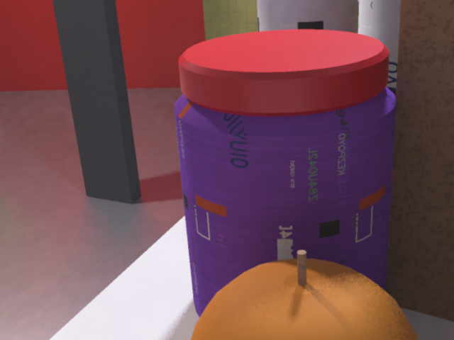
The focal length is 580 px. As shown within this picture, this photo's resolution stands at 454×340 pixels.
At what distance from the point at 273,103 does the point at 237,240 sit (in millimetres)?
53

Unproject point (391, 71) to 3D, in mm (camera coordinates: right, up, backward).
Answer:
(119, 72, -420)

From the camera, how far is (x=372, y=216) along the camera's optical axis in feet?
0.696

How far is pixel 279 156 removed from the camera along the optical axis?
19.1cm

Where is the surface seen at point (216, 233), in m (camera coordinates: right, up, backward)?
(-0.004, -0.023, -0.214)

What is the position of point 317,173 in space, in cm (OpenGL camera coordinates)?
(3.0, -0.1, -19.4)

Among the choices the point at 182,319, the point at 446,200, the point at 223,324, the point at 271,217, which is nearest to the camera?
the point at 223,324

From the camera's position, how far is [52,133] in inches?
115.52

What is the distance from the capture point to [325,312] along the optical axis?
15.3 cm

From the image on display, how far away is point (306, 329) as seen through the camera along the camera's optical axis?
0.491 ft

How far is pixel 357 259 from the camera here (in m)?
0.214

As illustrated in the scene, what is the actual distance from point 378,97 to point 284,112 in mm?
40

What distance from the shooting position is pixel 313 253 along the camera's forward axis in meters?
0.205

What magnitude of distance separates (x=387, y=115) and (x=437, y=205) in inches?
1.96

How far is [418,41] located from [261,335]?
4.83 inches

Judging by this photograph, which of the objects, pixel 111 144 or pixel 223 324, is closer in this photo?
pixel 223 324

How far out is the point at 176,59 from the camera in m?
3.532

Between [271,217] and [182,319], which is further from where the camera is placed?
[182,319]

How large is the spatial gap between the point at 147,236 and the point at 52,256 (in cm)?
30.4

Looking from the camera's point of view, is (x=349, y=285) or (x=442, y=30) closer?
(x=349, y=285)

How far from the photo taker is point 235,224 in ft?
0.678

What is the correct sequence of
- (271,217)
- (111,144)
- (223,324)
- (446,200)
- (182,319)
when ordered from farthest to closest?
(111,144) → (182,319) → (446,200) → (271,217) → (223,324)
